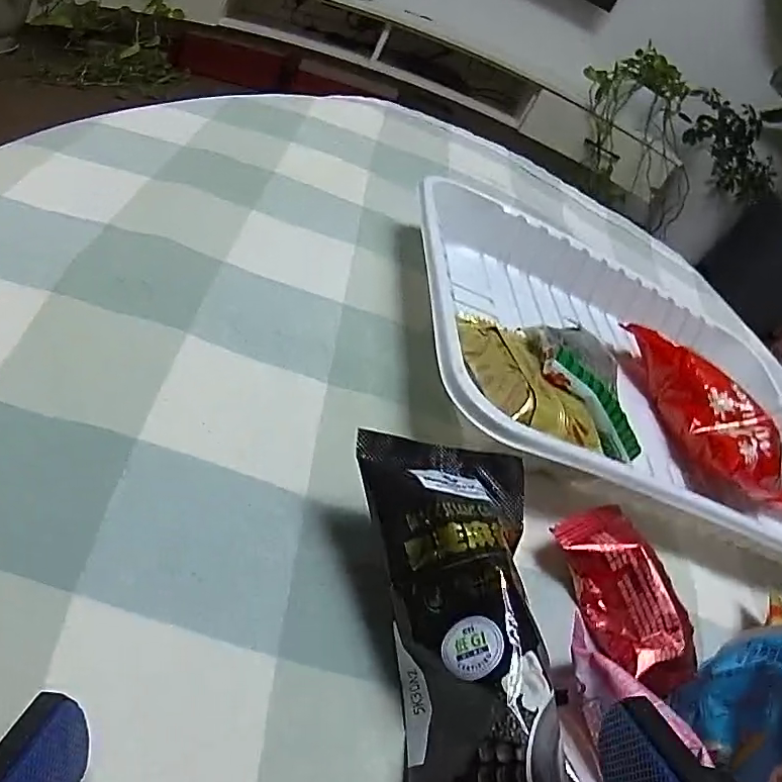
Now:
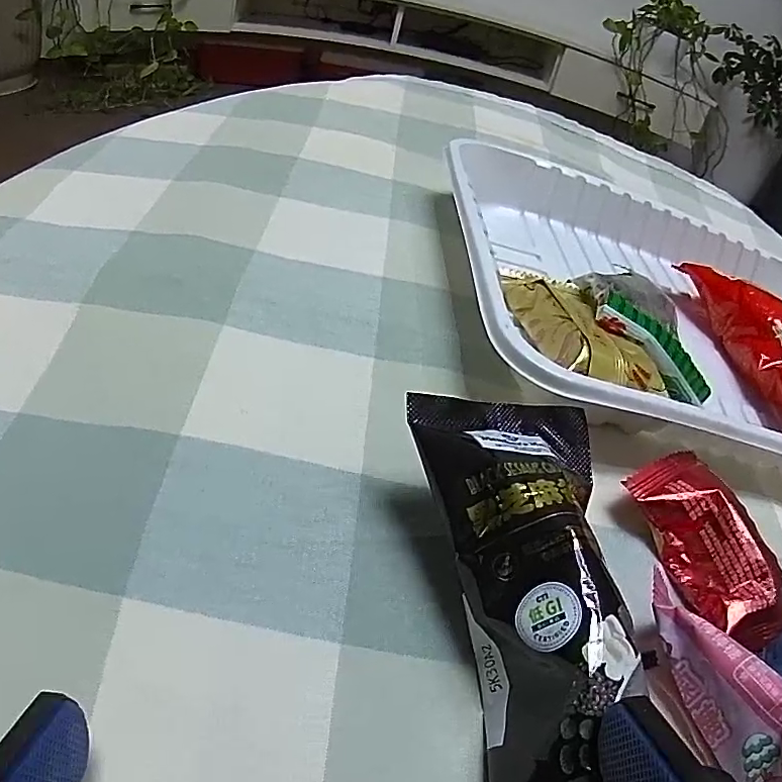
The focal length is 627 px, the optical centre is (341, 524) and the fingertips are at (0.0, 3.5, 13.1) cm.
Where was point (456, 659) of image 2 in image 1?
[383, 680]
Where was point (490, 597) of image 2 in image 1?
[419, 625]
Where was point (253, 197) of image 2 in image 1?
[227, 206]
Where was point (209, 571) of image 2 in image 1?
[157, 576]
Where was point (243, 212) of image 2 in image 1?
[217, 221]
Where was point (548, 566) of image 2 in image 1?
[475, 601]
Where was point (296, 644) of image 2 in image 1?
[235, 654]
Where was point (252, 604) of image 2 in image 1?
[196, 612]
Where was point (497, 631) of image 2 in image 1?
[424, 658]
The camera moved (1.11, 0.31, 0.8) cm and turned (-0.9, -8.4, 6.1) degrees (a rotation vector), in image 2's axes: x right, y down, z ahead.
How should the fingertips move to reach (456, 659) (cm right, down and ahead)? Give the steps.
Same point in image 1: (383, 680)
Lens distortion: small
Corrected for the turn = (383, 680) rotated by (0.9, 8.4, -6.1) degrees = (493, 663)
Shift in x = 493 - 456 = 37 px
Pixels from centre = 493 - 341 = 152 px
Depth = (focal length * move right - pixels from centre * move ahead) / shift = (627 * 1.11 - 152 * 0.8) / 37 = (695.97 - 121.6) / 37 = 574.37 / 37 = 15.5 cm
Right of the camera = (x - centre x) * depth / focal length = (456 - 341) * 15.5 / 627 = 2.8 cm
Down from the camera = (y - centre y) * depth / focal length = (659 - 524) * 15.5 / 627 = 3.3 cm
Offset = (right, down, depth) - fingertips = (2.8, 3.3, 15.5) - (0.0, 3.5, 13.1) = (2.8, -0.2, 2.4) cm
Between the fingers? no
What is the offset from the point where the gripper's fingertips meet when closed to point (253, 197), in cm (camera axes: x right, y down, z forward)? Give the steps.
Same point in image 1: (227, 206)
Lens distortion: too large to triangulate
Depth by eye ~ 27.8 cm
Right of the camera ~ -4.4 cm
Down from the camera ~ -16.2 cm
Offset = (right, down, depth) - fingertips = (-4.4, -16.2, 27.8) - (0.0, 3.5, 13.1) = (-4.4, -19.7, 14.7) cm
Between the fingers? no
